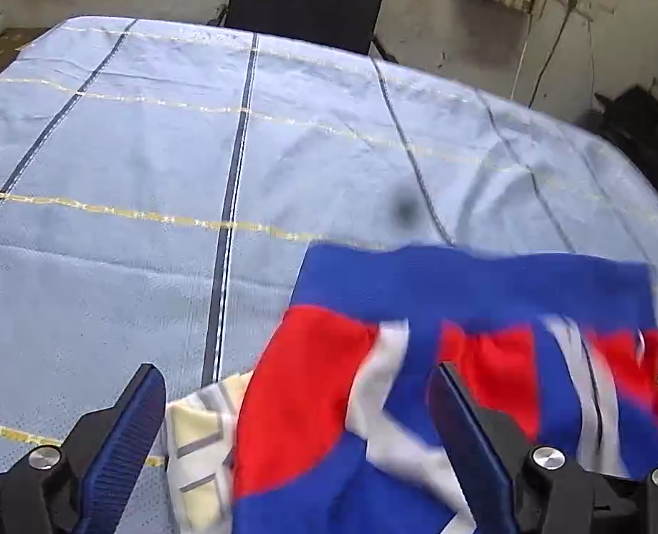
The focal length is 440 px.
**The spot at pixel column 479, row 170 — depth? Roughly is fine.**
Approximately 43 centimetres.

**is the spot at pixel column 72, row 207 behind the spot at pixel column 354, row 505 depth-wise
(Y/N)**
Y.

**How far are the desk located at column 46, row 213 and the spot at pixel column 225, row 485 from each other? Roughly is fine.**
Approximately 20 centimetres.

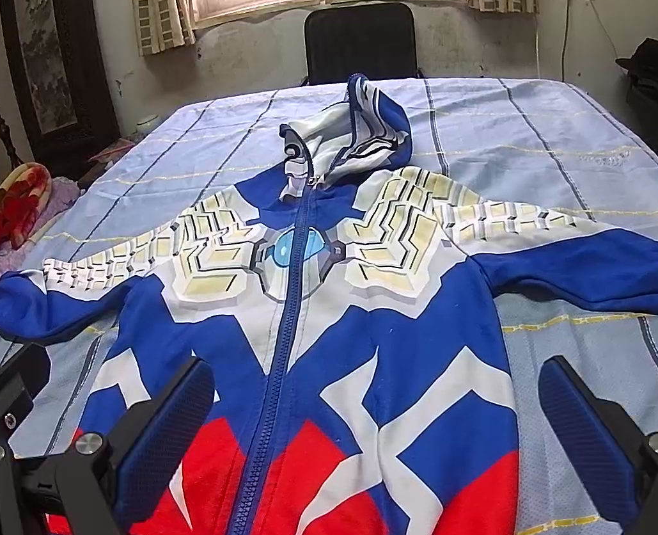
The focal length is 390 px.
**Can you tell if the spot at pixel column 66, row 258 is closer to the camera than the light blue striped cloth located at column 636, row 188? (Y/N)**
N.

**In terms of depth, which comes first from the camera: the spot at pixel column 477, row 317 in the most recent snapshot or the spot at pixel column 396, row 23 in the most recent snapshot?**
The spot at pixel column 477, row 317 in the most recent snapshot.

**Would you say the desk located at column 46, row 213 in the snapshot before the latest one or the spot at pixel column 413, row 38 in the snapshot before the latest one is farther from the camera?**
The spot at pixel column 413, row 38 in the snapshot before the latest one.

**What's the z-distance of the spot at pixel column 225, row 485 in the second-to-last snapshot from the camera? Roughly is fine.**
Approximately 16 centimetres.

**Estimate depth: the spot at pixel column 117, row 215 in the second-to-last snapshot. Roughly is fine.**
Approximately 26 centimetres.

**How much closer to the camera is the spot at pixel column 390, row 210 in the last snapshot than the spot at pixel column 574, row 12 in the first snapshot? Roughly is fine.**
76 centimetres.

